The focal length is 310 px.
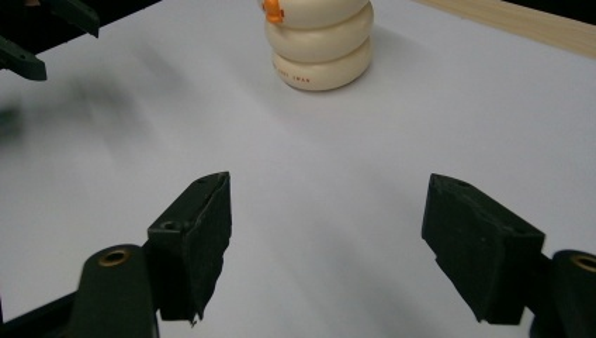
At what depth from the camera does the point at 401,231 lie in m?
0.204

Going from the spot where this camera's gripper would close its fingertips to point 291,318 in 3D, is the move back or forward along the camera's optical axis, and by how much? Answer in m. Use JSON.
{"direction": "forward", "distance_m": 0.070}

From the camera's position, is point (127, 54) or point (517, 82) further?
point (127, 54)

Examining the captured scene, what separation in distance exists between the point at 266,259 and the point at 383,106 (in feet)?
0.555

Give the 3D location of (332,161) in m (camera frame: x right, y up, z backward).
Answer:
(0.028, 0.006, -0.249)

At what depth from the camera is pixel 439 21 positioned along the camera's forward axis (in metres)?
0.348

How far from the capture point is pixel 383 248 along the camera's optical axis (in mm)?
199

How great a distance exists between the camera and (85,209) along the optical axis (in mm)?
264

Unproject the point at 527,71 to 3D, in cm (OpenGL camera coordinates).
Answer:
(21.1, 9.0, -27.8)

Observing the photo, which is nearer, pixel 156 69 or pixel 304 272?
pixel 304 272

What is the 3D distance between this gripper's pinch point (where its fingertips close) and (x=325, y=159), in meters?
0.140

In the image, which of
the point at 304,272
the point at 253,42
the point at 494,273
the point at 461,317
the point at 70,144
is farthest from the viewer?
the point at 253,42

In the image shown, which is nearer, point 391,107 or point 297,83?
point 391,107

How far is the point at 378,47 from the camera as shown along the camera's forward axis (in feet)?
1.096

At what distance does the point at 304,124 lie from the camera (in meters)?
0.280

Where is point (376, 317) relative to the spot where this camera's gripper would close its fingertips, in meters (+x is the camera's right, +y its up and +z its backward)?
(0.036, -0.079, -0.063)

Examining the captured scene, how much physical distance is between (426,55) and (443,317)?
251 mm

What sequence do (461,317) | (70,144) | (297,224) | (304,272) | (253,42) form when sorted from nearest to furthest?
(461,317), (304,272), (297,224), (70,144), (253,42)

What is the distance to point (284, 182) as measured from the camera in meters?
0.244

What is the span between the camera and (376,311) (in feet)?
0.581

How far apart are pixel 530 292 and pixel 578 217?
17.6cm

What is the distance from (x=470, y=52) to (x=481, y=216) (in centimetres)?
29.6

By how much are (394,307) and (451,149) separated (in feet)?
0.423

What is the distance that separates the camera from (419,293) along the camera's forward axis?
179mm

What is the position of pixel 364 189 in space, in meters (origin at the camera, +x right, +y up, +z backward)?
(0.050, -0.015, -0.228)

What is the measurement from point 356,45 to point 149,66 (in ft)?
0.886

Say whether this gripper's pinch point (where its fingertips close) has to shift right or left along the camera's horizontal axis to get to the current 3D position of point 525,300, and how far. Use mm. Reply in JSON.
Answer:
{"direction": "right", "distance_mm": 42}
